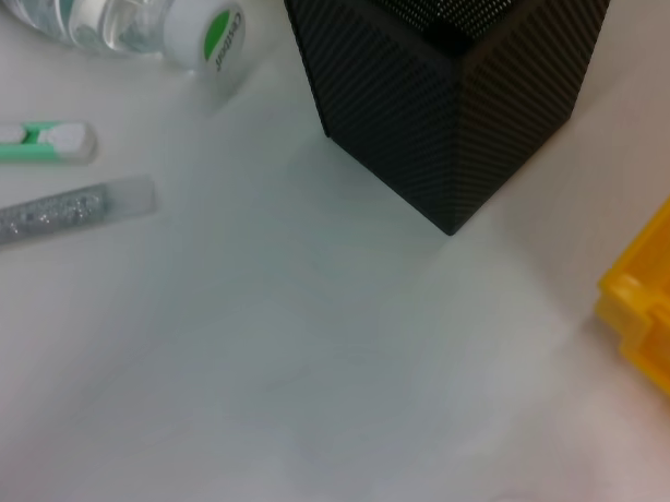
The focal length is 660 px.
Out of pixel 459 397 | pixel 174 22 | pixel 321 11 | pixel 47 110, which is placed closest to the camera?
pixel 321 11

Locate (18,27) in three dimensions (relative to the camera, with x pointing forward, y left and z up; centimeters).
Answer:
(32.3, 15.3, 10.8)

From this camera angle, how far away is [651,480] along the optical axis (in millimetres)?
212

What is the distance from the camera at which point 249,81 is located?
0.29m

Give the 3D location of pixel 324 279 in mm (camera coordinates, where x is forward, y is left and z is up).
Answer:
(253, 4, -11)

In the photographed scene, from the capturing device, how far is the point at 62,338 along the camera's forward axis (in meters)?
0.26

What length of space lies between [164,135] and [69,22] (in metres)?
0.06

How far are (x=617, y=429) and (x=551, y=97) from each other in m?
0.11

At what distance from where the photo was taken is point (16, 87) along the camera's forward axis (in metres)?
0.31

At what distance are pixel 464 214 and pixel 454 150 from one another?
0.174 ft

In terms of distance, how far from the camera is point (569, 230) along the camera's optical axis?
247 millimetres

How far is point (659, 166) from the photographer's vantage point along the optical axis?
0.25 m

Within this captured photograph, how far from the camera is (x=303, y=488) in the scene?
0.23 meters

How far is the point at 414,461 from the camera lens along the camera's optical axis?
224mm

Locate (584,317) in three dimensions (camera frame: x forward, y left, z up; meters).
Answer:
(0.234, -0.088, -0.023)

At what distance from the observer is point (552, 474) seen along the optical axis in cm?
21.7

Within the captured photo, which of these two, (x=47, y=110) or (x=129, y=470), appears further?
(x=47, y=110)

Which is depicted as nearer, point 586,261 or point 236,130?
point 586,261

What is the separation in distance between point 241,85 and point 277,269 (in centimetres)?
8.9

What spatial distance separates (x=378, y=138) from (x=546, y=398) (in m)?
0.11

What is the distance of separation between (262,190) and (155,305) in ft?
0.20

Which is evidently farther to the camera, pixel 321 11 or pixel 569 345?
pixel 569 345

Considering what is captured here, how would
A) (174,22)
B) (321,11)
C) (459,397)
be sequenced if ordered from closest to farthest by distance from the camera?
(321,11), (459,397), (174,22)
